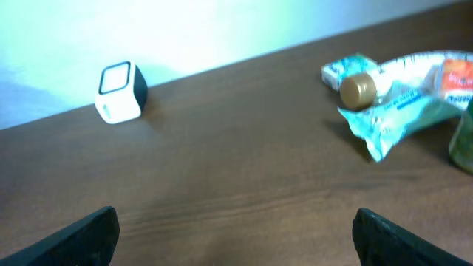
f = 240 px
the green-lidded jar depth value (meters) = 0.248
